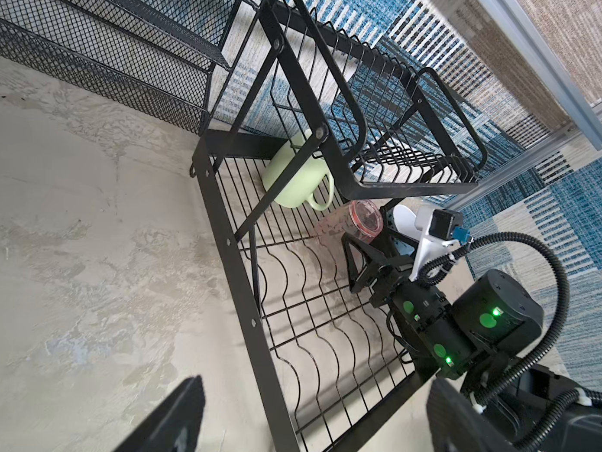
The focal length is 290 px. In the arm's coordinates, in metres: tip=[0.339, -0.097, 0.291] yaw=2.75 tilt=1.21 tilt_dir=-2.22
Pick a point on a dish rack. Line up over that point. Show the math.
Dish rack: at (336, 375)
Where the gripper would land: (156, 443)
Offset right in the picture: about 0.212 m
Offset up in the picture: about 0.080 m
Picture right, in the arm's axes = (cos(yaw), sin(yaw)) = (cos(2.75), sin(2.75)) = (-0.924, 0.382)
Picture up, in the arm's axes = (-sin(yaw), cos(yaw)) = (-0.382, -0.924)
Move = offset right * picture right + offset up * picture up = 0.212 * (-0.924, 0.382) + 0.080 * (-0.382, -0.924) = (-0.226, 0.007) m
New position = tip + move = (0.339, -0.097) + (-0.226, 0.007) = (0.113, -0.090) m
Length of the move = sqrt((-0.226)^2 + 0.007^2) = 0.226 m
Lined up before moving (within 0.02 m)? 0.226 >= 0.02, so no
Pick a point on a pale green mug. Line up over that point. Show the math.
Pale green mug: at (298, 191)
Where the gripper would land: (156, 443)
Offset right in the picture: about 0.094 m
Offset up in the picture: about 0.294 m
Picture right, in the arm's axes = (cos(yaw), sin(yaw)) = (cos(2.75), sin(2.75)) = (-0.924, 0.382)
Picture up, in the arm's axes = (-sin(yaw), cos(yaw)) = (-0.382, -0.924)
Move = offset right * picture right + offset up * picture up = 0.094 * (-0.924, 0.382) + 0.294 * (-0.382, -0.924) = (-0.199, -0.236) m
New position = tip + move = (0.339, -0.097) + (-0.199, -0.236) = (0.140, -0.333) m
Length of the move = sqrt((-0.199)^2 + (-0.236)^2) = 0.309 m
Lined up before moving (within 0.02 m)? 0.309 >= 0.02, so no
